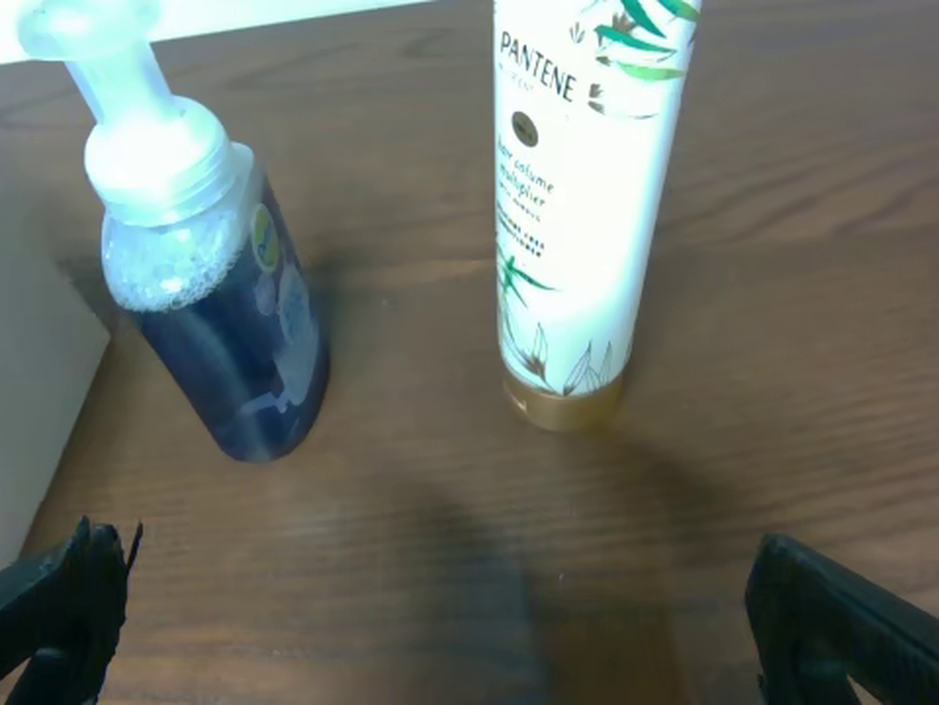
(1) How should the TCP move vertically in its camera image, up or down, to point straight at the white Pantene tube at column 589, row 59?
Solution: up
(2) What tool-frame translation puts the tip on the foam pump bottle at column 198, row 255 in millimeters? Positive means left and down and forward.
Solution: [71, -18, 111]
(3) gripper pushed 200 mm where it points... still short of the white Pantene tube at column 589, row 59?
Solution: No
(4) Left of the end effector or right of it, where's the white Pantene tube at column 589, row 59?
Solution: right
